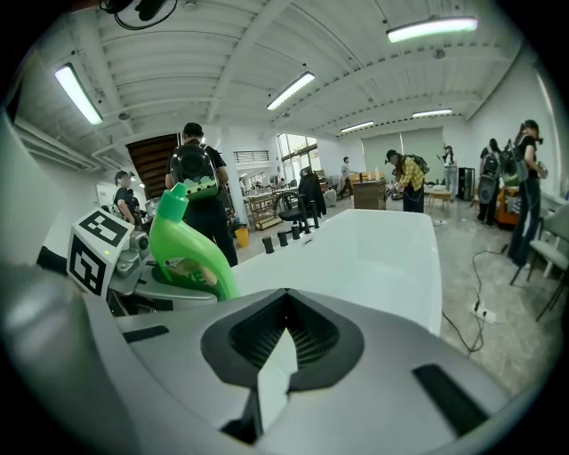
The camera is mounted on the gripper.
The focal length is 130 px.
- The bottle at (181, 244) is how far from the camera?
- about 0.123 m
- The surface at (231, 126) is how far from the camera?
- about 2.663 m
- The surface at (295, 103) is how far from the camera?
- about 2.492 m
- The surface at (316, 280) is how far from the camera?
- about 0.801 m
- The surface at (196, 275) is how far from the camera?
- about 0.135 m
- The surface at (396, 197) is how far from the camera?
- about 3.341 m
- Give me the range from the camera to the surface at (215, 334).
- about 0.047 m
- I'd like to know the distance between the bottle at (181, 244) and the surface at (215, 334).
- about 0.115 m
